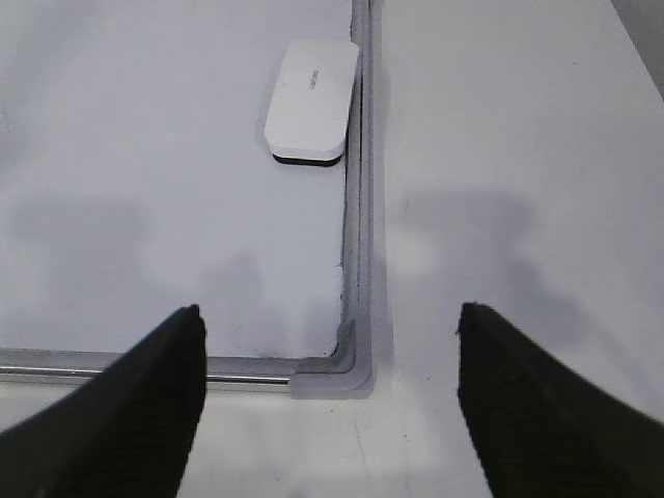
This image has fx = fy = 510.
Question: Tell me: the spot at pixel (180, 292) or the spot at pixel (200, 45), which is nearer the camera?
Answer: Between the spot at pixel (200, 45) and the spot at pixel (180, 292), the nearer to the camera turns out to be the spot at pixel (180, 292).

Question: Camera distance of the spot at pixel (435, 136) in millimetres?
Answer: Looking through the camera, the spot at pixel (435, 136) is about 404 mm away.

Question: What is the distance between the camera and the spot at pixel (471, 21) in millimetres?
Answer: The camera sees the spot at pixel (471, 21) at a depth of 494 mm.

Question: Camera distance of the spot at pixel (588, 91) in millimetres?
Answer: The picture puts the spot at pixel (588, 91) at a depth of 435 mm.

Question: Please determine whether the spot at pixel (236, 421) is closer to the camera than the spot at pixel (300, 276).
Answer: Yes

